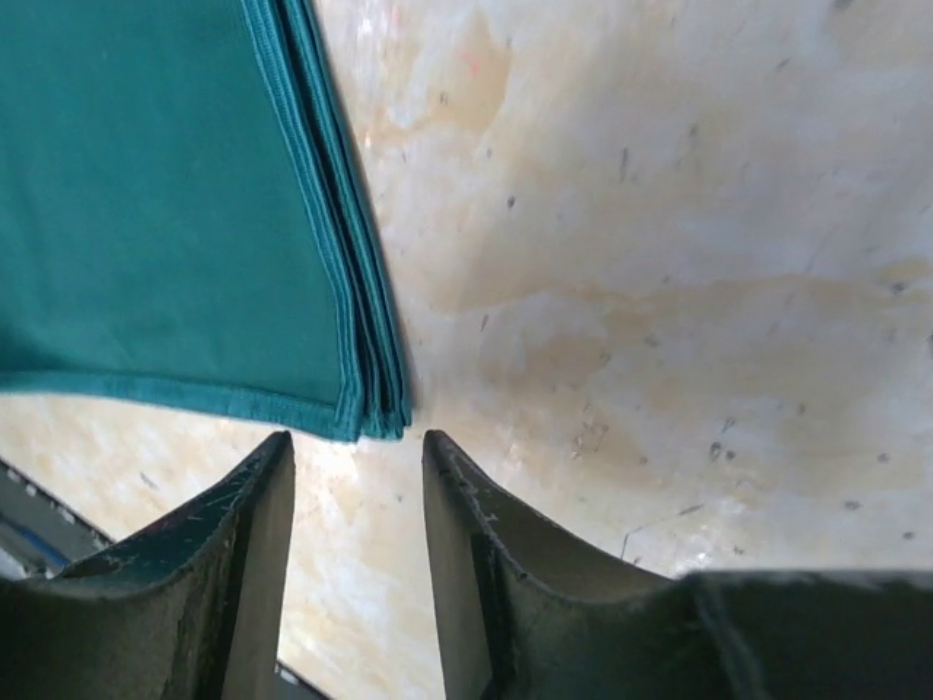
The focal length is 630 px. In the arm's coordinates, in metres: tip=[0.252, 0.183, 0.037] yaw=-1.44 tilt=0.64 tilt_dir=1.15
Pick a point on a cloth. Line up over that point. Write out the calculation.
Cloth: pixel (94, 153)
Spot straight below the gripper: (405, 395)
Error right in the picture ≈ -0.109 m
Error up in the picture ≈ 0.048 m
Picture right, in the arm's axes = (cos(yaw), sin(yaw)) = (cos(-1.44), sin(-1.44)) = (0.130, -0.991)
Picture up, in the arm's axes = (-sin(yaw), cos(yaw)) = (0.991, 0.130)
Move = error right × picture right + error up × picture up = -0.109 × (0.130, -0.991) + 0.048 × (0.991, 0.130) = (0.033, 0.114) m
Goal = tip + move = (0.252, 0.183) + (0.033, 0.114) = (0.285, 0.297) m
Distance to move = √(0.033² + 0.114²) = 0.119 m
Already lined up (within 0.02 m)? 0.119 ≥ 0.02, so no
